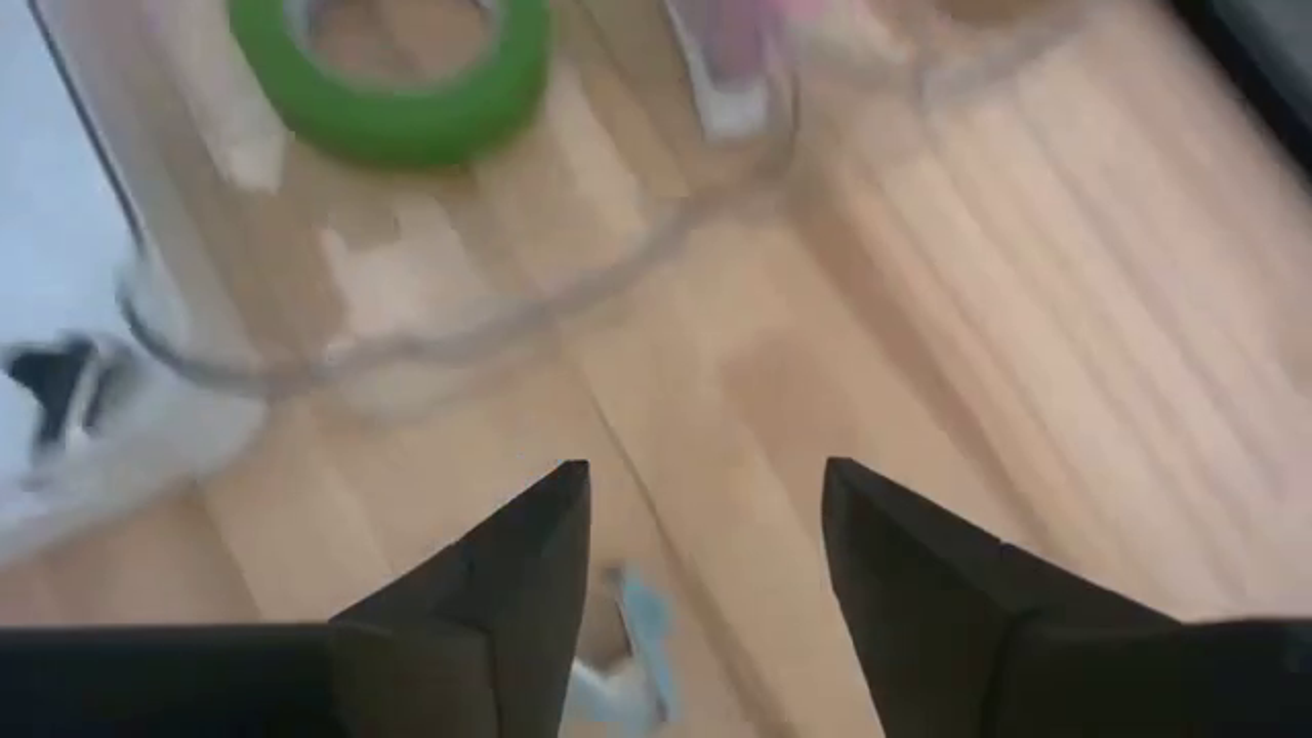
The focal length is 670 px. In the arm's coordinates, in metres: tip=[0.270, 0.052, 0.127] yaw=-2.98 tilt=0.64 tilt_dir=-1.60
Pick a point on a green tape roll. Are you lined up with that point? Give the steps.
Green tape roll: at (417, 126)
Going straight down, the gripper lands at: (626, 524)
Offset right in the picture ≈ -0.083 m
Offset up in the picture ≈ 0.144 m
Picture right, in the arm's axes = (cos(yaw), sin(yaw)) = (cos(-2.98), sin(-2.98)) = (-0.987, -0.161)
Picture up, in the arm's axes = (-sin(yaw), cos(yaw)) = (0.161, -0.987)
Move = offset right * picture right + offset up * picture up = -0.083 * (-0.987, -0.161) + 0.144 * (0.161, -0.987) = (0.105, -0.129) m
Goal = tip + move = (0.270, 0.052) + (0.105, -0.129) = (0.375, -0.077) m
Length of the move = sqrt(0.105^2 + (-0.129)^2) = 0.166 m
Lined up (within 0.02 m)? 0.166 >= 0.02, so no
